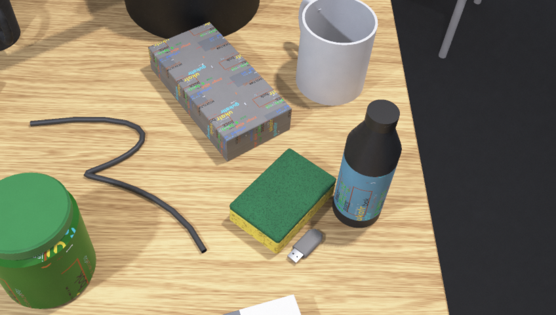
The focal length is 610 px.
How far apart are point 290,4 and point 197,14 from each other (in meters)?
0.161

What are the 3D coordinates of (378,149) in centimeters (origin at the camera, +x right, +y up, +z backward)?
(9.3, 0.7, -56.0)

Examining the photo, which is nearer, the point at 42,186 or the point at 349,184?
the point at 42,186

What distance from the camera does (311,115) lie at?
752 millimetres

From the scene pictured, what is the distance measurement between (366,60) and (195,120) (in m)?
0.217

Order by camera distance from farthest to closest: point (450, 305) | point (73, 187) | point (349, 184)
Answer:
point (450, 305) → point (73, 187) → point (349, 184)

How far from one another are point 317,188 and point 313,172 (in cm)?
2.2

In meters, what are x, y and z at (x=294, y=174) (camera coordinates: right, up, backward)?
(0.017, -0.018, -0.660)

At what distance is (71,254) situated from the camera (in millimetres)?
541

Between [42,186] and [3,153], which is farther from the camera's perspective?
[3,153]

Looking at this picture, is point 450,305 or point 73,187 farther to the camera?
point 450,305

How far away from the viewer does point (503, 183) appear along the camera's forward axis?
1.894 meters

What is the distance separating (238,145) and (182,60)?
0.139m

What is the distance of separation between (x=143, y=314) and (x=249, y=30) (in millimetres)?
426

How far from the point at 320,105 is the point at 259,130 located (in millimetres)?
106

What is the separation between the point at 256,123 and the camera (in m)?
0.689

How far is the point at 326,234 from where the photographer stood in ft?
2.128

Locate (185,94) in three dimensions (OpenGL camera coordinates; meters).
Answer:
(-0.109, 0.074, -0.716)

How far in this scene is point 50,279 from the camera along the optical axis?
540 mm

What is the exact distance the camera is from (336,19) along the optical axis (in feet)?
2.506

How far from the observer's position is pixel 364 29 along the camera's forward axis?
75.0cm

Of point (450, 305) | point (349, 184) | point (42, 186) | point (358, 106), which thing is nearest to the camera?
point (42, 186)

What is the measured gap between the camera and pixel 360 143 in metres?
0.566
